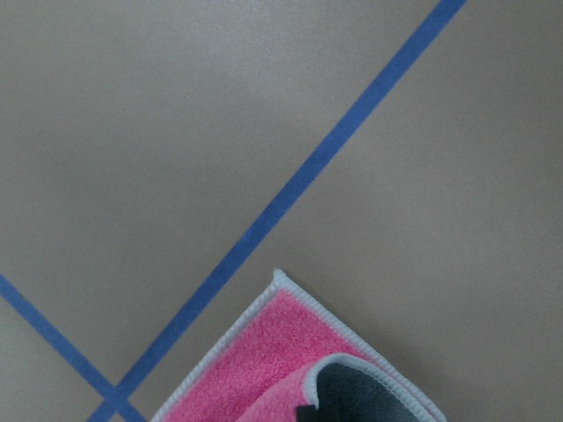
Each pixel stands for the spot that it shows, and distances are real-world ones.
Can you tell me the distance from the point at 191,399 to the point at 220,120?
0.159 m

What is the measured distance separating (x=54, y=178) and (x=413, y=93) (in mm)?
213

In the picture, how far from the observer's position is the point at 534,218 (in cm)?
20.0

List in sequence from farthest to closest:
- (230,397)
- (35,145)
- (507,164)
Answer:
(35,145), (230,397), (507,164)

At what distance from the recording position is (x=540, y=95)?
199 mm

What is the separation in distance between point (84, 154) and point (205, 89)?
8.3 cm

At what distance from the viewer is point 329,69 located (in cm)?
21.7

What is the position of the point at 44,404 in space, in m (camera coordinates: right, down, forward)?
(-0.145, 0.120, 0.247)

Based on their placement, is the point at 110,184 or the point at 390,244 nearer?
the point at 390,244

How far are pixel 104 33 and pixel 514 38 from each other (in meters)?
0.224

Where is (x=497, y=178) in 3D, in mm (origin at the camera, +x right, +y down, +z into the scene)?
(108, -16, 203)

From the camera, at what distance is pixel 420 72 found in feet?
0.685

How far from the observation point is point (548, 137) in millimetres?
199

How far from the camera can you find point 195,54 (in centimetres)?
22.9

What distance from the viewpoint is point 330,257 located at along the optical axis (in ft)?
0.712

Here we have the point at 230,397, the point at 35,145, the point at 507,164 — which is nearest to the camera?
the point at 507,164

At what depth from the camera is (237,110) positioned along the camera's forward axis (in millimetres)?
225

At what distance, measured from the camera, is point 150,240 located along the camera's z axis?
235 mm

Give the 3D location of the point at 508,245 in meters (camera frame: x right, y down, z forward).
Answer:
(0.113, 0.018, 0.202)

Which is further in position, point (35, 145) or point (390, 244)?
point (35, 145)

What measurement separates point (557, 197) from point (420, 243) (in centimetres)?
6.9

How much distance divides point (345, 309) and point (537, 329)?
0.309ft

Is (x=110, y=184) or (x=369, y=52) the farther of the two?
(x=110, y=184)
